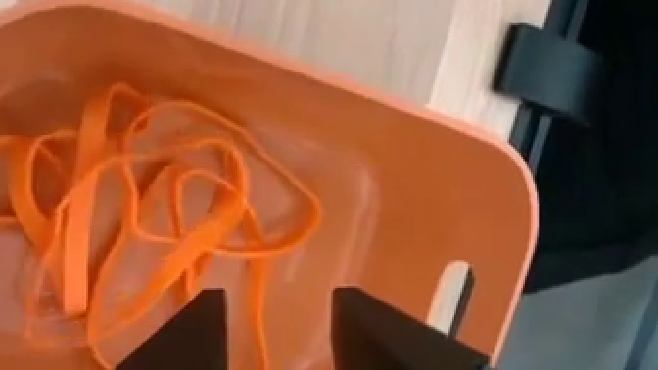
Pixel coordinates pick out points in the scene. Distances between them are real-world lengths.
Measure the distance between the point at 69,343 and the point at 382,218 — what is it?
4.25 inches

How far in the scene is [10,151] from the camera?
0.504ft

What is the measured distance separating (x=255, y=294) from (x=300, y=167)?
0.143 ft

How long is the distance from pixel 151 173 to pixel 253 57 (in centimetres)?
6.8

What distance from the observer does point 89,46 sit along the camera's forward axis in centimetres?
14.5

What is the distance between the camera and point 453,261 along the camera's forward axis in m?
0.197

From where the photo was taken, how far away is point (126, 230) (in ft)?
0.579

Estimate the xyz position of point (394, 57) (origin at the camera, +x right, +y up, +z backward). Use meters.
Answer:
(0.021, 0.042, -0.221)

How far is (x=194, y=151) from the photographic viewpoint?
183mm

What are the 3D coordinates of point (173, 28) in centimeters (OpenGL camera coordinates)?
(-2.8, 2.8, -11.3)

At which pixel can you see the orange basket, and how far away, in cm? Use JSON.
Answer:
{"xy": [410, 165], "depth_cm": 19.9}

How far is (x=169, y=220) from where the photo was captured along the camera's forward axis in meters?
0.184

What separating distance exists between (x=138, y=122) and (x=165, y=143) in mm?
11

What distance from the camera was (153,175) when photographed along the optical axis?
17.8 cm

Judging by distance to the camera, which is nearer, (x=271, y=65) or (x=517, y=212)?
(x=271, y=65)

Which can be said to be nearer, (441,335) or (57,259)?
(441,335)

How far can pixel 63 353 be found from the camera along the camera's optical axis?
17.4cm

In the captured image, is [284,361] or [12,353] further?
[284,361]
